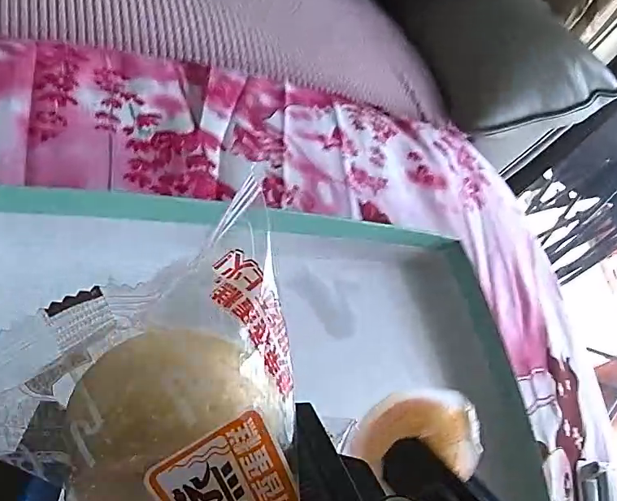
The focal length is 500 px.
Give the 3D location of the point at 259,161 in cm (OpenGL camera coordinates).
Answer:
(-2.7, 5.2, -28.8)

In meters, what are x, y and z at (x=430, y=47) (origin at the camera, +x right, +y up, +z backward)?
(0.164, 0.249, -0.578)

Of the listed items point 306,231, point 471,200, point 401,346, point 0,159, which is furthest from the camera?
point 471,200

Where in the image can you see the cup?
(418,428)

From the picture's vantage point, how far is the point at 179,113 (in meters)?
0.273

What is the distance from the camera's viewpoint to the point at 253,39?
0.369 m

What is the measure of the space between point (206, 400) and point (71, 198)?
0.117m

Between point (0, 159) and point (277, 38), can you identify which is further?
point (277, 38)

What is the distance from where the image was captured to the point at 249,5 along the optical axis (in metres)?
0.389

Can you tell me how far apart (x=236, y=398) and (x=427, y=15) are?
1.992 ft

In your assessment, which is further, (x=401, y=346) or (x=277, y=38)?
(x=277, y=38)

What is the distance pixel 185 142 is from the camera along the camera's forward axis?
0.261 metres

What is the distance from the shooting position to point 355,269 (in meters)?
0.284

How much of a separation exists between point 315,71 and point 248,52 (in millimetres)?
66

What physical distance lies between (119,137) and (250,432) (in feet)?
0.637

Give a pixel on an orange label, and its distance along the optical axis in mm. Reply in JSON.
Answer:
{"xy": [225, 484], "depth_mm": 90}

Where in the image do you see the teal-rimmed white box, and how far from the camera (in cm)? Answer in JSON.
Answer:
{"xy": [93, 202], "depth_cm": 17.7}

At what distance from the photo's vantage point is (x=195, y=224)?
21.2 centimetres

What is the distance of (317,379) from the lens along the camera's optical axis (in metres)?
0.227

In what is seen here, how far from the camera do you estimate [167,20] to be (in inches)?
12.65
